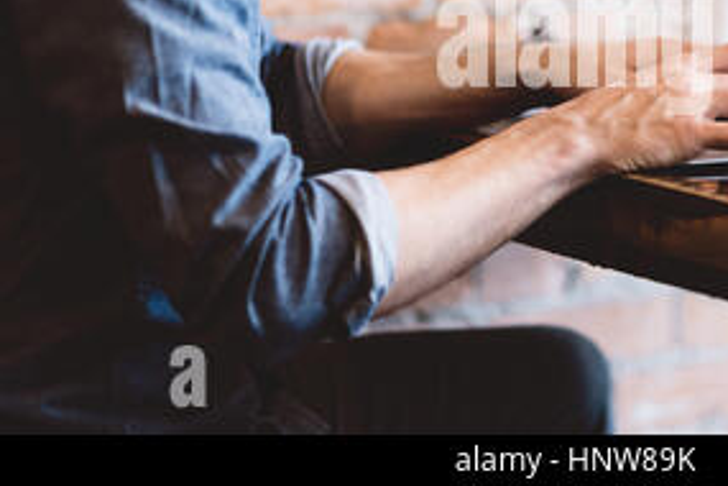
[request] At what distance from the camera does the shirt cuff at 371,236 appear?
[reply] 153 centimetres
